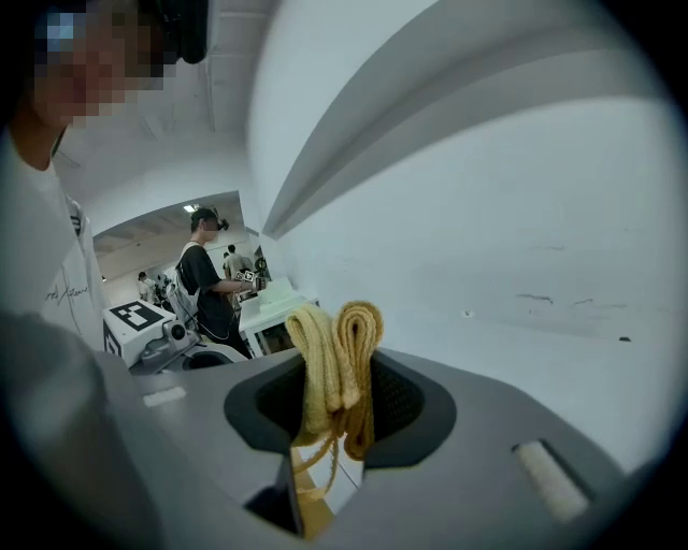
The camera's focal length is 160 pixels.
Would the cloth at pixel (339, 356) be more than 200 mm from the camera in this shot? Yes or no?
no

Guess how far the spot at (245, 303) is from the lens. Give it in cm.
That's 152.5 cm.

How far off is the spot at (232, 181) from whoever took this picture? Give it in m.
I'd estimate 1.759 m.

